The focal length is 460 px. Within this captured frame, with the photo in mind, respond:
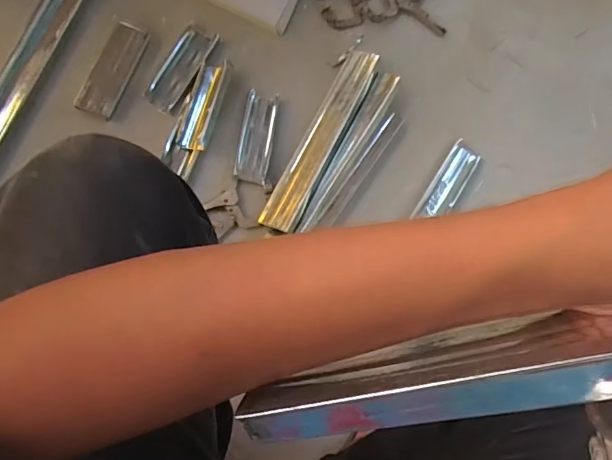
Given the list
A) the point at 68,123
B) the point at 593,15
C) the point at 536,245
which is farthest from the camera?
the point at 593,15

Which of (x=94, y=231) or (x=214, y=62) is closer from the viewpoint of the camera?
(x=94, y=231)

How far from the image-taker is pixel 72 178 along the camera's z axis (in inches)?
9.63

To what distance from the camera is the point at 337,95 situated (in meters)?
0.70

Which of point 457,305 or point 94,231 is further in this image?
point 94,231

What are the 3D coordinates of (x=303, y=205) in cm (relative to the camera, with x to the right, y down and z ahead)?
(-0.3, -3.4, 65.8)

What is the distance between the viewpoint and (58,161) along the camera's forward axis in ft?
0.82

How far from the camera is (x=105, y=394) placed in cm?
16.8

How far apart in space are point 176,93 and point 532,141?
0.56 metres

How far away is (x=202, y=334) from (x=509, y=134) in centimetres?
70.5

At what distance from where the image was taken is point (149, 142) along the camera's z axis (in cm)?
64.4

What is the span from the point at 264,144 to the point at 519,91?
16.89 inches

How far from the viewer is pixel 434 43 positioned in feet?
2.43

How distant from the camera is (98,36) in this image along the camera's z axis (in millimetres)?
651

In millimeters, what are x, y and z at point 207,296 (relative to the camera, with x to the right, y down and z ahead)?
(-35, 24, 164)

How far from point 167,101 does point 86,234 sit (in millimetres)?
468

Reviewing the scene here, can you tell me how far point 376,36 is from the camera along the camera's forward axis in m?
0.72

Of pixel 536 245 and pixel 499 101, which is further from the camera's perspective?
pixel 499 101

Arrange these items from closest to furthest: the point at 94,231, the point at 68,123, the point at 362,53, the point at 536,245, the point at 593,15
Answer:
the point at 536,245 → the point at 94,231 → the point at 68,123 → the point at 362,53 → the point at 593,15

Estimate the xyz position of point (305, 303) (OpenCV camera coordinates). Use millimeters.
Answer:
(0, 25, 157)

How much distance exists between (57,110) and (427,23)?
0.57 meters

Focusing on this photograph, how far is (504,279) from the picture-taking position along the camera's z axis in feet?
0.48

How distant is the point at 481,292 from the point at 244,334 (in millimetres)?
81
